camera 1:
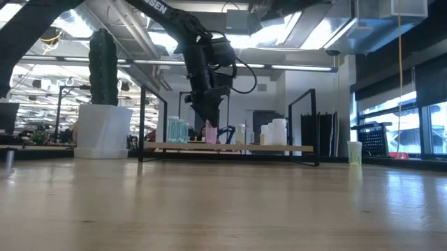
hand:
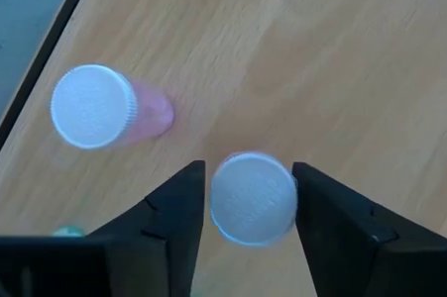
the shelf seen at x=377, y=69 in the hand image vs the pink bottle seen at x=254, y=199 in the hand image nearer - The pink bottle.
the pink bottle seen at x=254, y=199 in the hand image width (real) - 24 mm.
